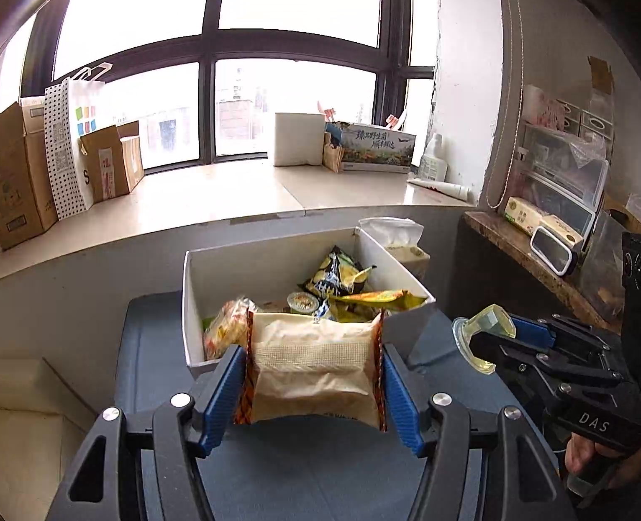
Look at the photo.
1. Are the camera and the spot at pixel (400,268) more than 20 centimeters apart? Yes or no?
yes
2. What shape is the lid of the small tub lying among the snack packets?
The lid of the small tub is round.
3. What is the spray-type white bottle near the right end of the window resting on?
The white bottle is resting on the windowsill.
4. In the actual world, the spot at pixel (389,385) is how far from the yellow-and-black bag @ (338,273)?
Looks like 30.7 centimeters.
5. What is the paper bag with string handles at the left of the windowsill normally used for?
It is normally used for carrying shopping or gifts.
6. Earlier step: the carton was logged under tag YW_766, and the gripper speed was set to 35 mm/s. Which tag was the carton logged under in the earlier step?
YW_766
7. checking depth order, the spot at pixel (319,209) or the long yellow wrapper @ (380,300) nearer the camera?
the long yellow wrapper @ (380,300)
8. What's the range from the camera to the spot @ (225,331)?
I'd say 28.6 centimeters.
